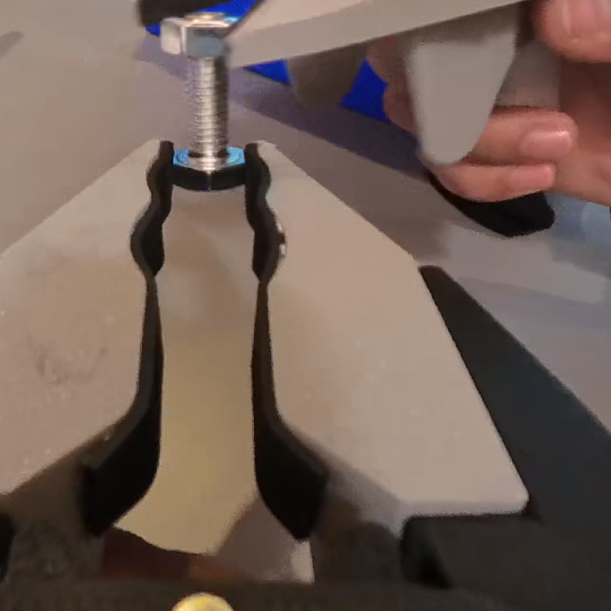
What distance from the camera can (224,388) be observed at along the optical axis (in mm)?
242

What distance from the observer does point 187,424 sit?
231mm

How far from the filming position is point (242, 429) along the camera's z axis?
23.3 centimetres

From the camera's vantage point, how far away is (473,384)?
83mm

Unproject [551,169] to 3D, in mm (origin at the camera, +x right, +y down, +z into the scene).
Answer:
(75, -44, 202)

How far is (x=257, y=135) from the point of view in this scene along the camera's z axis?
13.56 inches

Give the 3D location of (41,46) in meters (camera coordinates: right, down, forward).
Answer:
(-0.183, -0.179, 0.387)

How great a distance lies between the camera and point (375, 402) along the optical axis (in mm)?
79

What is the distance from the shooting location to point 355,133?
0.356 metres

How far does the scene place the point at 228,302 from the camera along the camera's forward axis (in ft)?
0.878

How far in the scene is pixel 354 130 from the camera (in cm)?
35.7
